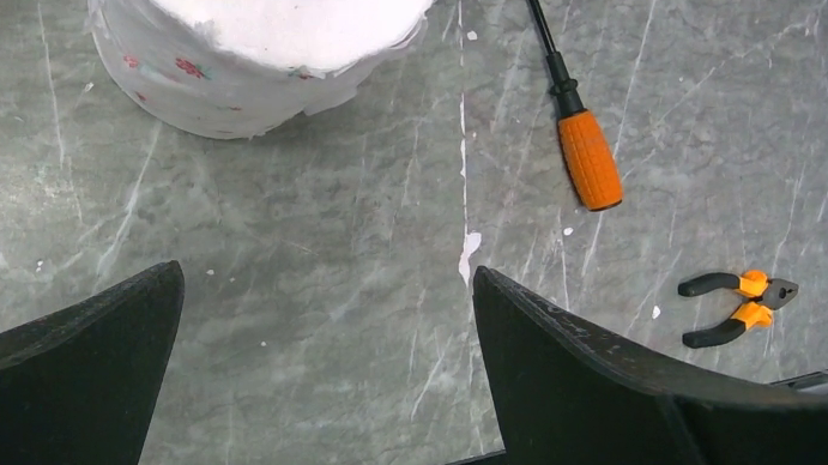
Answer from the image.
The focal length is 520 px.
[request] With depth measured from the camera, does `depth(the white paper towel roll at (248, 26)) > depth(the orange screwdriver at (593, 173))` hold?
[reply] no
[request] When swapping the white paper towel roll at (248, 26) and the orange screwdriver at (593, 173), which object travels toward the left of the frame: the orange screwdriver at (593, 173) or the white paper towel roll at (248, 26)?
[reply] the orange screwdriver
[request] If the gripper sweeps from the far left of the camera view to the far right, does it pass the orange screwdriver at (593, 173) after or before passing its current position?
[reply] after
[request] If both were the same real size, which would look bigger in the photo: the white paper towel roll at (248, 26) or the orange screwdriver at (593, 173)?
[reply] the white paper towel roll
